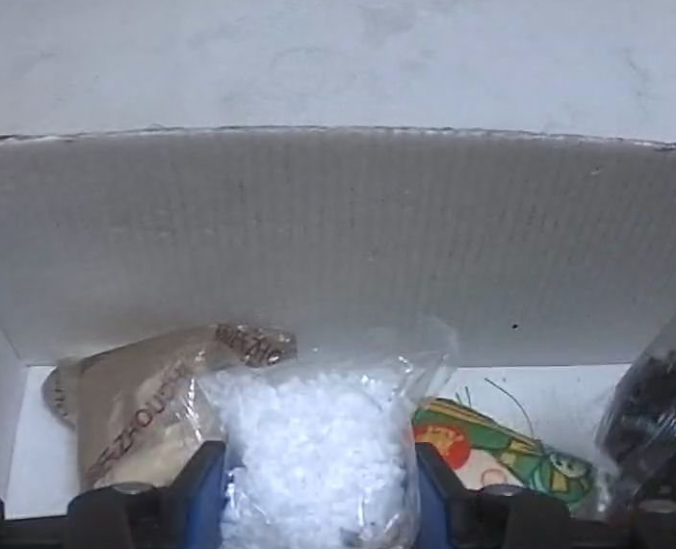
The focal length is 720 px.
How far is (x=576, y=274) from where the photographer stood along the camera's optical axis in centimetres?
21.7

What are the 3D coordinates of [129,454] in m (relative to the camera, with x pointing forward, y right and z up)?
(0.191, -0.058, -0.050)

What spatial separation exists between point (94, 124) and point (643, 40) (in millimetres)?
320

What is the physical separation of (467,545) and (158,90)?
0.307 metres

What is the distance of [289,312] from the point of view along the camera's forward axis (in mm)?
230

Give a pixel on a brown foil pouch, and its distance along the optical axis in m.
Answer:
[135,405], 0.198 m

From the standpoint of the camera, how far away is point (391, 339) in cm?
24.2

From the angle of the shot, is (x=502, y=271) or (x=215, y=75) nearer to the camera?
(x=502, y=271)

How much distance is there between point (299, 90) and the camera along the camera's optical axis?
0.354 metres

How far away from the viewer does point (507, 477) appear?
0.187 metres

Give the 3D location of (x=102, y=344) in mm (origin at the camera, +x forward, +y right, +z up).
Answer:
(241, -82, -24)

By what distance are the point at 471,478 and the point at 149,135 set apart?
0.407 feet

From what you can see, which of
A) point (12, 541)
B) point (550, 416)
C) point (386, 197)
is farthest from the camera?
point (550, 416)

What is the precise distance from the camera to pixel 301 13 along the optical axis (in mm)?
396

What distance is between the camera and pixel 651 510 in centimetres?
9.3

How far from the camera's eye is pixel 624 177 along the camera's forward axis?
0.608ft

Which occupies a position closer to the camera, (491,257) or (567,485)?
(567,485)

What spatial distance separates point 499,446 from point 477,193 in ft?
0.235
